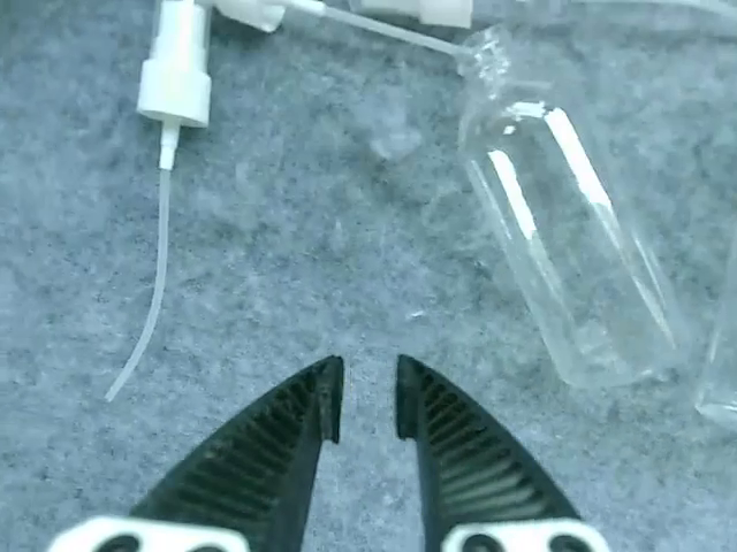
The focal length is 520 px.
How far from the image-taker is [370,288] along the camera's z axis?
191mm

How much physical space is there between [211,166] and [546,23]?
12.9 cm

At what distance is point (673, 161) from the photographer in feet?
0.593

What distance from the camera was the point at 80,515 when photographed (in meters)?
0.205

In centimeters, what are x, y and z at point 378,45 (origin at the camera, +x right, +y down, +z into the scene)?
(-0.1, -8.2, 18.4)

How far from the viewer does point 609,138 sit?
181 millimetres

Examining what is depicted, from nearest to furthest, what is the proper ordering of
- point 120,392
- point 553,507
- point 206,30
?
point 553,507 → point 206,30 → point 120,392

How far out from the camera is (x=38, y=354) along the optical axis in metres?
0.200

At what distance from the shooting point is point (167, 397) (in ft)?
0.652

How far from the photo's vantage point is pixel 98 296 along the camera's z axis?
19.7 cm

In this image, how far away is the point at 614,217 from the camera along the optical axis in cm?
18.3

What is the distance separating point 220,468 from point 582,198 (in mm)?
149

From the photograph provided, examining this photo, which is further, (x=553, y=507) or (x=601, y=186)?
(x=601, y=186)

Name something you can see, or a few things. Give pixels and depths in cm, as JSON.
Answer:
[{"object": "uncapped bottle", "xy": [570, 242], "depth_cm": 18.5}]

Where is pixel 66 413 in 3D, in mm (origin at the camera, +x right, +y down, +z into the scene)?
(-122, 53, 201)

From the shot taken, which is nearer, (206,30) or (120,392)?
(206,30)

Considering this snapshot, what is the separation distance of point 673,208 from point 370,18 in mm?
125
